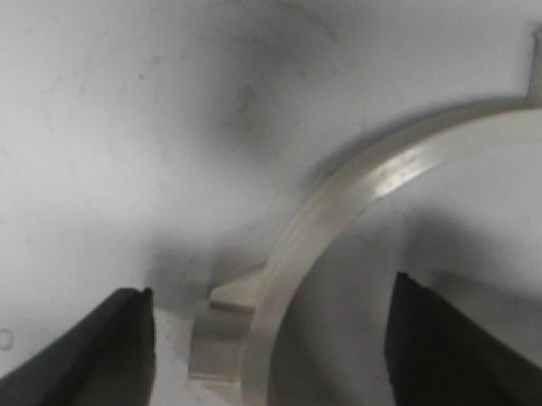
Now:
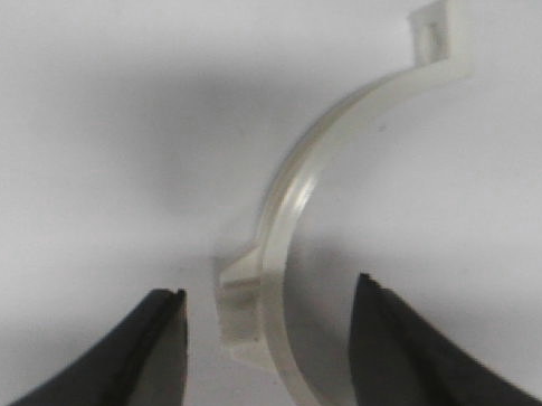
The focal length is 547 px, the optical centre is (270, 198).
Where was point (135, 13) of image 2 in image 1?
out of view
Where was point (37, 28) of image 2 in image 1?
out of view
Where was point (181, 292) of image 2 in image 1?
on the gripper
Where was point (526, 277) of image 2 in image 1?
out of view
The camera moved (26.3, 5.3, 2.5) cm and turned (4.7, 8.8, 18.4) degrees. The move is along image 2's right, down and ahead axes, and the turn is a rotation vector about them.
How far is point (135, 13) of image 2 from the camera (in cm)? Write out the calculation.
Same point in image 1: out of view, so can't triangulate
Depth by eye ≈ 14.4 cm
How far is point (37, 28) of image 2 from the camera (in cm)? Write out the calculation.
Same point in image 1: out of view, so can't triangulate
Depth by eye ≈ 14.1 cm
